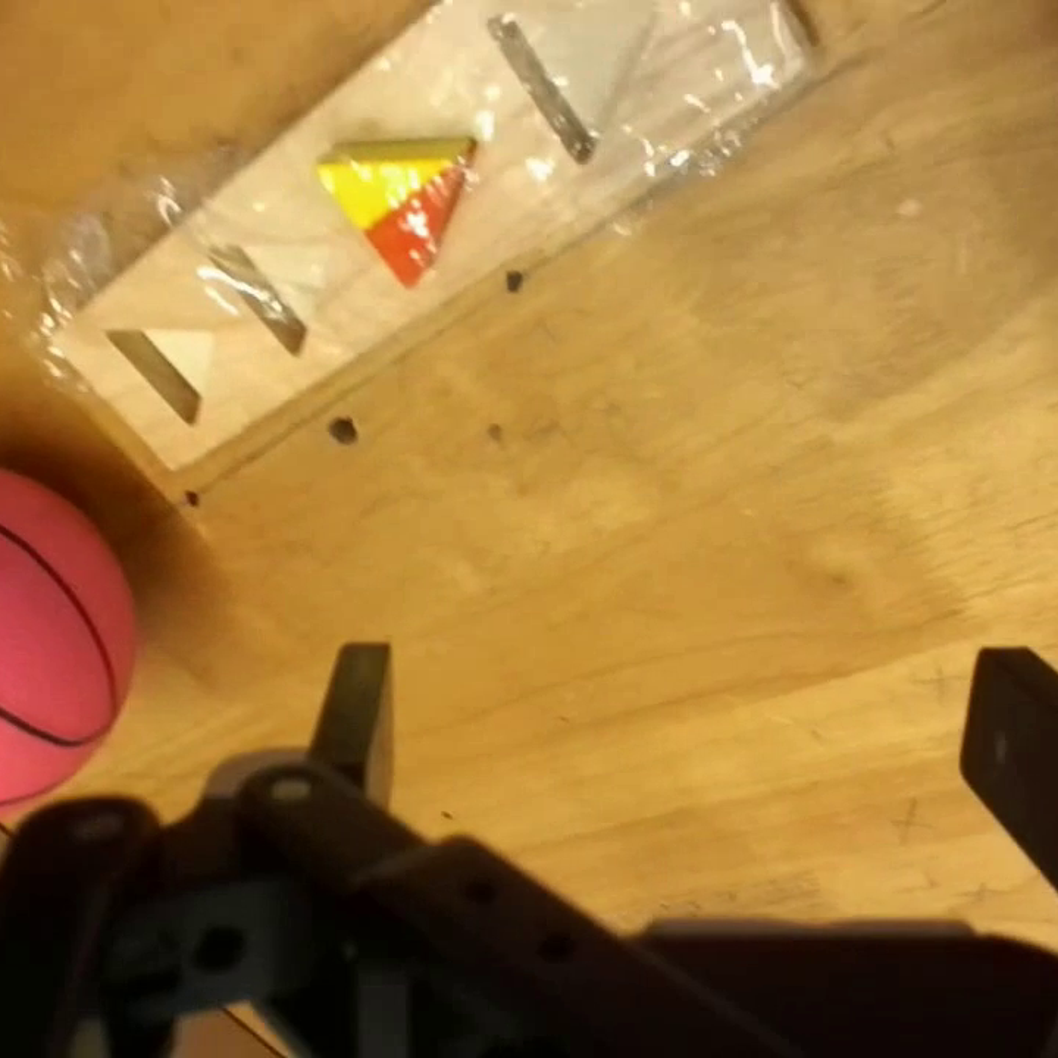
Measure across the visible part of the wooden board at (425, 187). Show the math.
Actual size ≈ 5.3 cm
Edge pixels: (357, 73), (480, 278)
Size in the image = √((480 − 357)² + (278 − 73)²) = 239 px
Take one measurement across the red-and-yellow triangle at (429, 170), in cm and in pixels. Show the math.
Actual size ≈ 3.2 cm
Edge pixels: (359, 228), (470, 138)
Size in the image = √((470 − 359)² + (228 − 138)²) = 143 px
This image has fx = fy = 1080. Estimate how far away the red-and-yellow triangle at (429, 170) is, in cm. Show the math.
Distance from the camera = focal length × actual size ÷ size in the image = 1080 × 3.2 ÷ 143 = 24.2 cm
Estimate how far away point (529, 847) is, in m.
0.426
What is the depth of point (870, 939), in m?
0.095
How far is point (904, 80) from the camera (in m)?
0.221
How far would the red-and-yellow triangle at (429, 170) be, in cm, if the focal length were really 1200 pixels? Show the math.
Distance from the camera = focal length × actual size ÷ size in the image = 1200 × 3.2 ÷ 143 = 26.9 cm
